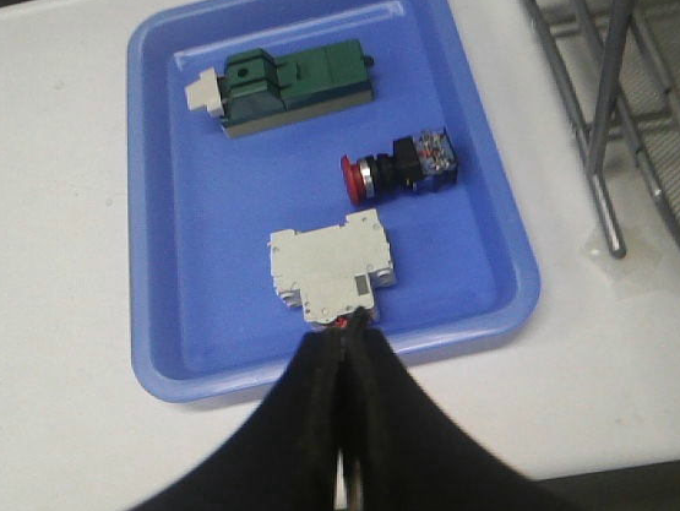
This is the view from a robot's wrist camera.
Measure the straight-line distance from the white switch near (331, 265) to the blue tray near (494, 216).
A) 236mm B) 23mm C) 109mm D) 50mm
C
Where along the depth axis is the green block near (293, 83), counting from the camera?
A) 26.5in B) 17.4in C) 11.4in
B
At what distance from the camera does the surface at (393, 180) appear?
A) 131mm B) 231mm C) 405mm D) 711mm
C
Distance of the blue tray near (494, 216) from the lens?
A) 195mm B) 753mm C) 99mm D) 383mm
D
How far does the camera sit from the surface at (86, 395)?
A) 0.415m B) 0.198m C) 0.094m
A
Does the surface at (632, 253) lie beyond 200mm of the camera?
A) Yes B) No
A
